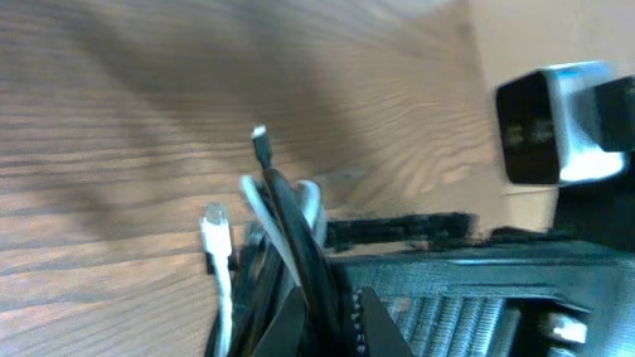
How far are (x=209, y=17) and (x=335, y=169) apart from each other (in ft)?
0.61

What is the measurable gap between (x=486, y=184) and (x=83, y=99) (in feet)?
2.19

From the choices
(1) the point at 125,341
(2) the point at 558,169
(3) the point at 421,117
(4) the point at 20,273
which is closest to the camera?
(2) the point at 558,169

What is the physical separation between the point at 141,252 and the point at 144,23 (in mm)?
158

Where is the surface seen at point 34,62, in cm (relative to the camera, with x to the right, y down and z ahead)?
(-16.1, -6.6, 23.6)

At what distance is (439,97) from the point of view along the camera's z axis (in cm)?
63.5

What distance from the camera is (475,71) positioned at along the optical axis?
77.7 centimetres

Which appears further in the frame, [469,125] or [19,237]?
[469,125]

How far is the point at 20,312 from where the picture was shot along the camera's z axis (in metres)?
0.22

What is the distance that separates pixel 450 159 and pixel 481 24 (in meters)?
0.33

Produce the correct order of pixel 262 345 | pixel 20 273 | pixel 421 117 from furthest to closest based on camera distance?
1. pixel 421 117
2. pixel 20 273
3. pixel 262 345

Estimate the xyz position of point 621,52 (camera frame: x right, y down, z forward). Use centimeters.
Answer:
(49.8, -20.6, 63.7)

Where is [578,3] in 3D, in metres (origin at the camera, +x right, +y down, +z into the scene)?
(0.448, -0.300, 0.668)

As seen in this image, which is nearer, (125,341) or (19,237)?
(19,237)

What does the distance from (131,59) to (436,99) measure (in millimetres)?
469

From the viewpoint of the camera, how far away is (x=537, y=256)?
95 millimetres

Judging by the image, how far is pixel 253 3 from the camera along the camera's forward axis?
1.207ft

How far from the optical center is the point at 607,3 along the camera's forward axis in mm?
640

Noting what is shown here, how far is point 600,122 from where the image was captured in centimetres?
12.8

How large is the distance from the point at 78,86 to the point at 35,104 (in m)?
0.03

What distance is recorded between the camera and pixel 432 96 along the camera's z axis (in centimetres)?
62.0

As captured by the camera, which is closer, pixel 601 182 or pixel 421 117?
pixel 601 182

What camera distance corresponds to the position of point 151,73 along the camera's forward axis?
28.7 cm
